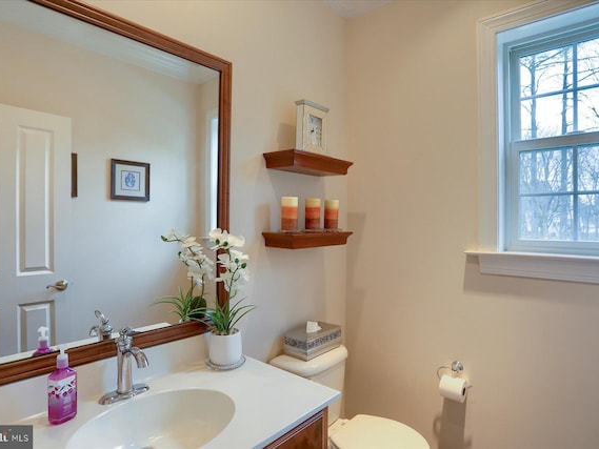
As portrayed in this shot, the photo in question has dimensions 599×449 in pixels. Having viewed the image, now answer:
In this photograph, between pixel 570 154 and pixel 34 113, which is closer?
pixel 34 113

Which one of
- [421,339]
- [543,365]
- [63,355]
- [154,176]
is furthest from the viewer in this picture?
[421,339]

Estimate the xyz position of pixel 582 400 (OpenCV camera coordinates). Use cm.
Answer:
(107, 66, 131)

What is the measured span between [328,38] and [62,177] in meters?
1.47

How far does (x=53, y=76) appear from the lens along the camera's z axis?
37.2 inches

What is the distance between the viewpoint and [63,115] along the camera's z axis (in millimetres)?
968

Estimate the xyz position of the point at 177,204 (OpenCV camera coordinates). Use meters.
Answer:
(-0.43, -0.07, 1.22)

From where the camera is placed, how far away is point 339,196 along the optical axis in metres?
1.91

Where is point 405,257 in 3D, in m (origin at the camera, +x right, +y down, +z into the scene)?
(0.53, 0.16, 1.73)

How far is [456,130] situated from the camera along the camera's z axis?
157cm

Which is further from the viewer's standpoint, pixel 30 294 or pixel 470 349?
pixel 470 349

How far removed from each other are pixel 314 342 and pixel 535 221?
1.09 meters

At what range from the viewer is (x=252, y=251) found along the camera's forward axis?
145cm

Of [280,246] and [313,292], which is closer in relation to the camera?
[280,246]

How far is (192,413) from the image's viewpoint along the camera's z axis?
1.06 metres

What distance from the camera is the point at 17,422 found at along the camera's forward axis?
0.87m

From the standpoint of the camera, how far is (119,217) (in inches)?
42.7

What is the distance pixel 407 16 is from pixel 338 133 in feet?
2.13

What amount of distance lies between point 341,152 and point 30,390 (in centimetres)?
161

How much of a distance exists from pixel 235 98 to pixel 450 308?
1321mm

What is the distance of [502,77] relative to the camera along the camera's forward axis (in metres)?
1.53

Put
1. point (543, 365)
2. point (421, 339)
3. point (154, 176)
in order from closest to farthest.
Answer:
point (154, 176), point (543, 365), point (421, 339)

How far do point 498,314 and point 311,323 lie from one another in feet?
2.64
